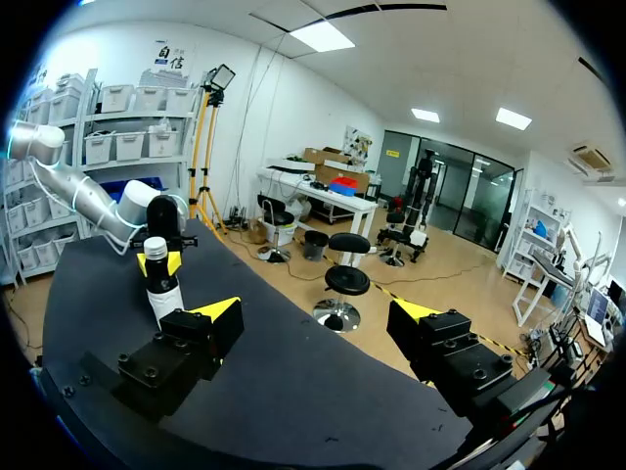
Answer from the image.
(1) the depth at pixel x=481, y=168?
Solution: 3.42 metres
(2) What's the distance between pixel x=354, y=247 and pixel x=169, y=212?
Solution: 1.24 metres
(3) From this vantage point, how far off is pixel x=261, y=369?
Solution: 0.29 metres
(4) Is distance camera to pixel x=489, y=293 smaller than 1 metre?
Solution: No
(5) Say the depth of pixel x=172, y=160.
Solution: 1.41 metres
(6) please estimate depth for pixel x=471, y=244
Solution: 3.81 metres
(7) Estimate the distance between the camera and pixel x=354, y=247.
Solution: 1.43 metres
